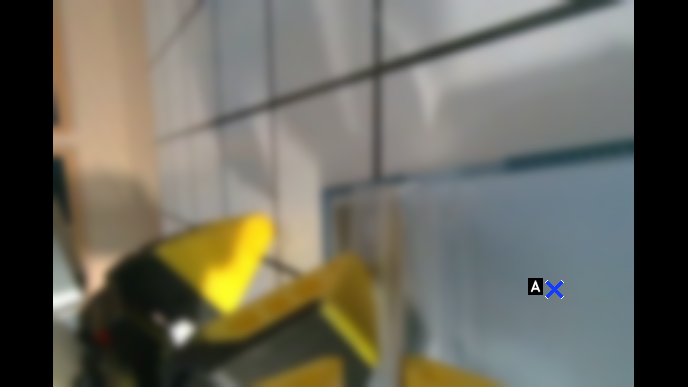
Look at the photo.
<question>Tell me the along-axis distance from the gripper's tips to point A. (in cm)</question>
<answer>1.2 cm or so.</answer>
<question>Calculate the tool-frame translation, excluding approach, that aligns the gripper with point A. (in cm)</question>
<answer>Slide 4.7 cm to the right and 1.7 cm up.</answer>
